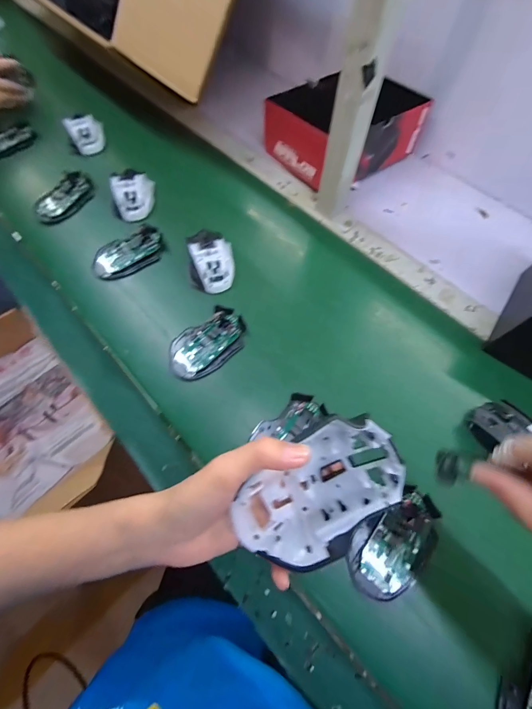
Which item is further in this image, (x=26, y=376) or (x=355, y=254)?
(x=26, y=376)

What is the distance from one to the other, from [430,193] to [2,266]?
0.767 meters

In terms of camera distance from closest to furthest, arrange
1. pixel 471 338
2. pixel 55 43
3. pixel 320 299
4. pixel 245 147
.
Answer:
1. pixel 471 338
2. pixel 320 299
3. pixel 245 147
4. pixel 55 43

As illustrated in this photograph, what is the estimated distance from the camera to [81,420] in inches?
22.81

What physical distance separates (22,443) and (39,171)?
1.671 feet

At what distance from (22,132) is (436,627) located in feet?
3.318

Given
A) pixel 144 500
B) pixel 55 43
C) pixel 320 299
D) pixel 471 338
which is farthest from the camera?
pixel 55 43

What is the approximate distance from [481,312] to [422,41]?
0.452m

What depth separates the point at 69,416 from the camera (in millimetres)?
584

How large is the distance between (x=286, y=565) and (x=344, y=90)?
1.630 ft

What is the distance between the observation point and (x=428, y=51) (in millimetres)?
496

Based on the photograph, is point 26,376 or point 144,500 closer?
point 144,500

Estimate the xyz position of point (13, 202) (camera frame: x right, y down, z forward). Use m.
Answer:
(-0.439, -0.264, 0.518)

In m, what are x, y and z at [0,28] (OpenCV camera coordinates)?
(-0.680, -0.835, 0.763)

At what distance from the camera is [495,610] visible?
0.304 m

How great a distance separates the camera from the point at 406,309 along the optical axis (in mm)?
468

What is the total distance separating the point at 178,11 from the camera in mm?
498

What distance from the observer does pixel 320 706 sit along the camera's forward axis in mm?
267

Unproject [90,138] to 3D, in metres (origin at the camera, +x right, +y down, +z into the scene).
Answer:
(-0.339, -0.418, 0.577)

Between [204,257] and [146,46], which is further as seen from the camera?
[146,46]

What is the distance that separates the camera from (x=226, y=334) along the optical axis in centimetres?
41.3

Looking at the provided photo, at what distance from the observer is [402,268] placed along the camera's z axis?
0.482 metres

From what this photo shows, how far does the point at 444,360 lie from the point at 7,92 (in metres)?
0.949
